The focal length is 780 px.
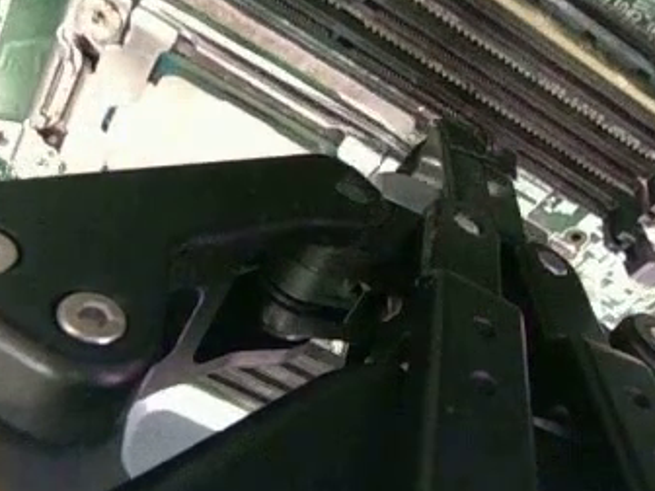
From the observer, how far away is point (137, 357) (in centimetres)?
7.2

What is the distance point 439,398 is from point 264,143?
0.102m

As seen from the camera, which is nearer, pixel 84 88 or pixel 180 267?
pixel 180 267

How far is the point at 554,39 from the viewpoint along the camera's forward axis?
0.462ft

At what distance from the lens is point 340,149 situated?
0.545 feet

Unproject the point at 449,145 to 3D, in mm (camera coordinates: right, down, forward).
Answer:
(22, -18, 136)

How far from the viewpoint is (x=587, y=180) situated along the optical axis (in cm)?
16.1

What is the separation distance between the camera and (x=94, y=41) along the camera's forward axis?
6.38 inches

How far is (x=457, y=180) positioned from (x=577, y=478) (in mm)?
57

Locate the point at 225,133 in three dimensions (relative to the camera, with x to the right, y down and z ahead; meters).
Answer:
(-0.022, -0.024, 0.168)

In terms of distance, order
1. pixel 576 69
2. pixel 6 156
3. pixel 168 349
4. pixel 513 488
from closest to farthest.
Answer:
pixel 513 488, pixel 168 349, pixel 576 69, pixel 6 156

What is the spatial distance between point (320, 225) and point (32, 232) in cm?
3.7

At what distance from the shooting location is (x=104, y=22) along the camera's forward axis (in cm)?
15.8

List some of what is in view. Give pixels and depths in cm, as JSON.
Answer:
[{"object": "cover", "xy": [102, 37], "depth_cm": 16.1}]

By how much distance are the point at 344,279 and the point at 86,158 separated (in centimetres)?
9.6

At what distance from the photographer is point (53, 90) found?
17.2 cm

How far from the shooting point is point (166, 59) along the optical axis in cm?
16.0

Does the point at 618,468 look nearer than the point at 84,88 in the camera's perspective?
Yes
